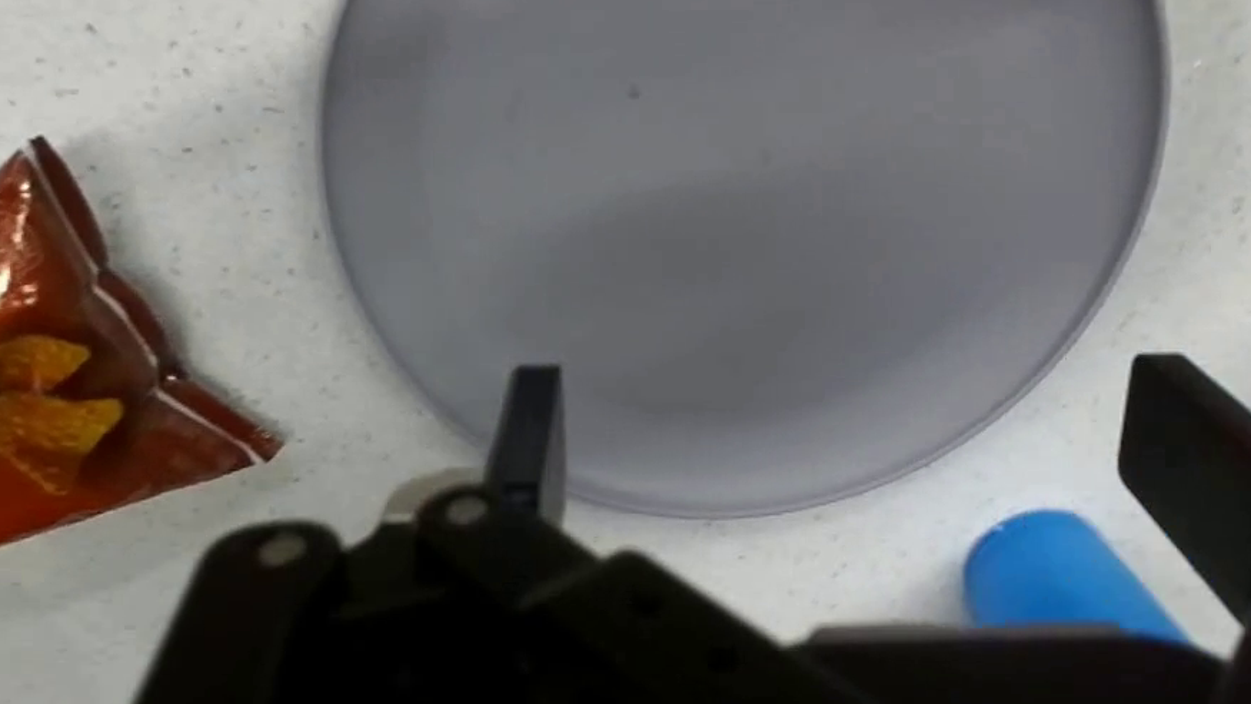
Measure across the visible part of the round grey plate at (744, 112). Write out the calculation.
Real size ≈ 26.3 cm
Opposite edges: (323, 148), (1158, 148)
Apparent size = 1158 - 323 = 835 px
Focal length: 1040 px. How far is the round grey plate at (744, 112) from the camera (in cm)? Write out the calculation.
Distance from the camera = focal length · real size / apparent size = 1040 · 26.3 / 835 = 32.8 cm
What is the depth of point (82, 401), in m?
0.308
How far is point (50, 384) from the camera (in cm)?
30.3
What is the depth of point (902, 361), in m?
0.374
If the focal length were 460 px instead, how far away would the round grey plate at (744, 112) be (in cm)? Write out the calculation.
Distance from the camera = focal length · real size / apparent size = 460 · 26.3 / 835 = 14.5 cm
